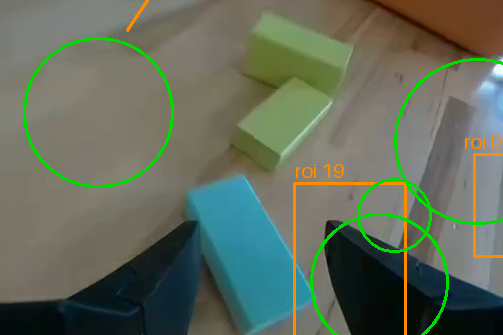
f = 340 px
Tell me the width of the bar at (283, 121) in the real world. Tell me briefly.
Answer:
Approximately 0.030 meters.
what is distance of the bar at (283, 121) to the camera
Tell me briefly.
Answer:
Roughly 0.179 meters from the viewpoint.
